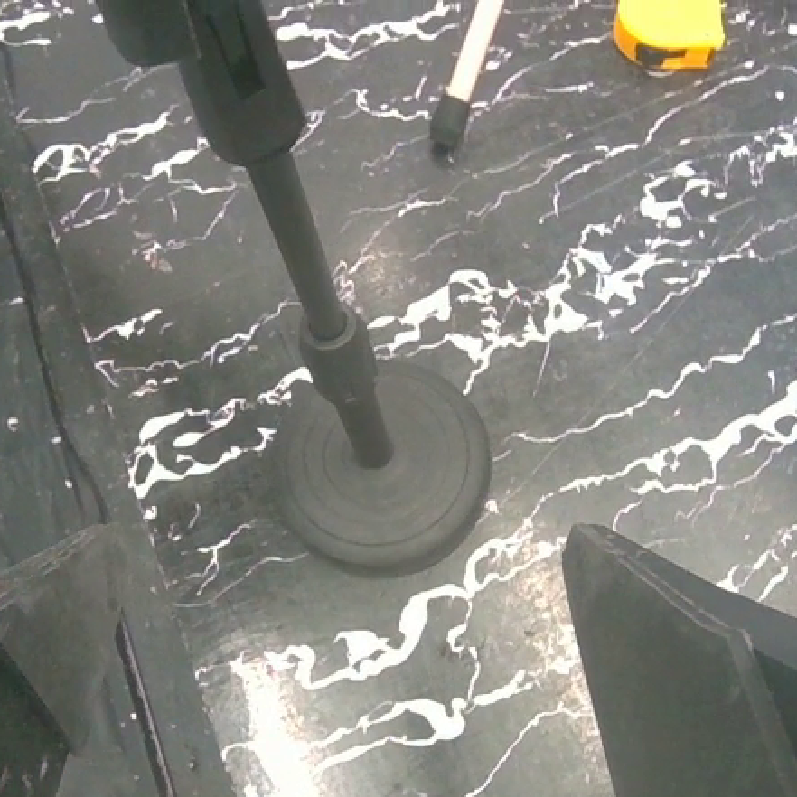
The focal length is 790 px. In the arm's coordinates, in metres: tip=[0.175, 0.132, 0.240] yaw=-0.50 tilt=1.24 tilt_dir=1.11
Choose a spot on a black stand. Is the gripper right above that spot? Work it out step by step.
Black stand: pixel (382, 461)
Going straight down, the gripper lands at: (401, 659)
Offset right in the picture ≈ -0.005 m
Offset up in the picture ≈ 0.089 m
Picture right, in the arm's axes = (cos(yaw), sin(yaw)) = (cos(-0.50), sin(-0.50)) = (0.878, -0.479)
Picture up, in the arm's axes = (-sin(yaw), cos(yaw)) = (0.479, 0.878)
Move = offset right × picture right + offset up × picture up = -0.005 × (0.878, -0.479) + 0.089 × (0.479, 0.878) = (0.038, 0.081) m
New position = tip + move = (0.175, 0.132) + (0.038, 0.081) = (0.213, 0.213) m
Length of the move = √(0.038² + 0.081²) = 0.089 m
Lined up (within 0.02 m)? 0.089 ≥ 0.02, so no
